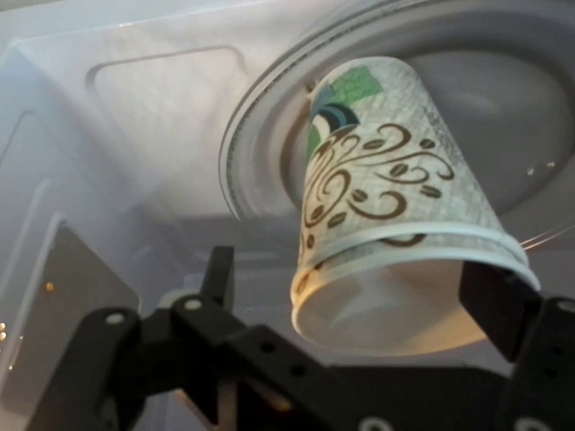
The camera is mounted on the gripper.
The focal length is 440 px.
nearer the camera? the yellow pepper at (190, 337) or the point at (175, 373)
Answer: This photo doesn't show any yellow pepper.
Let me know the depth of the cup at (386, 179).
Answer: It's 15.7 cm away.
